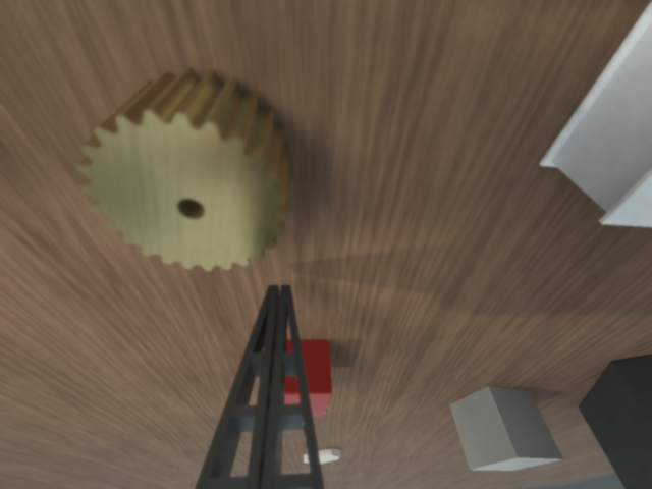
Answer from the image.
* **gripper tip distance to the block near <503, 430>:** 20cm
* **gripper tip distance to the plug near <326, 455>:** 32cm
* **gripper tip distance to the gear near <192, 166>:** 6cm
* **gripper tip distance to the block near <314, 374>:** 6cm
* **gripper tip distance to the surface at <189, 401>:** 17cm
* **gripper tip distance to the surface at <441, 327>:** 9cm
